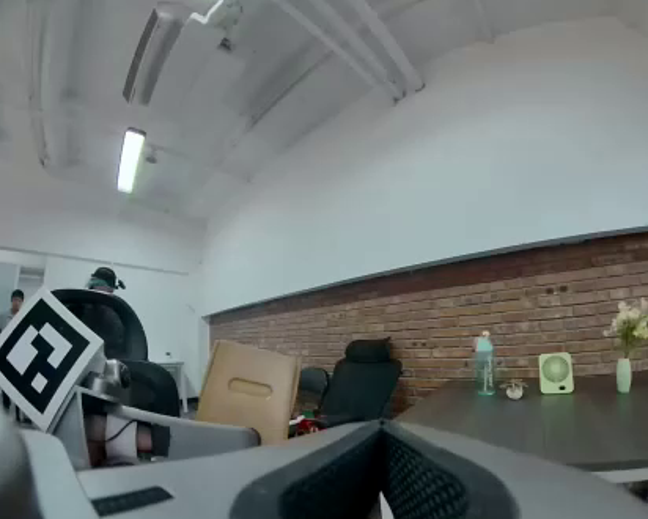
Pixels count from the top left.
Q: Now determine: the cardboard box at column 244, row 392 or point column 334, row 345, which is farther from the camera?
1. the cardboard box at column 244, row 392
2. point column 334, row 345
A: 2
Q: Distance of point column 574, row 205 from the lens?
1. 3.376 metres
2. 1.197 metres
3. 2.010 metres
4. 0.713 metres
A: 4
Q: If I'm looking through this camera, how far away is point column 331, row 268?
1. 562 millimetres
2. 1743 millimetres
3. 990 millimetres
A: 2
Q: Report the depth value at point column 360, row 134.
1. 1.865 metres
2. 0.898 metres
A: 1
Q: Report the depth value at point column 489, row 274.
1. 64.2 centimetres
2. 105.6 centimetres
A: 2
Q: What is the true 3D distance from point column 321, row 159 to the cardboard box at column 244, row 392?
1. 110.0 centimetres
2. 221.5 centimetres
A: 2
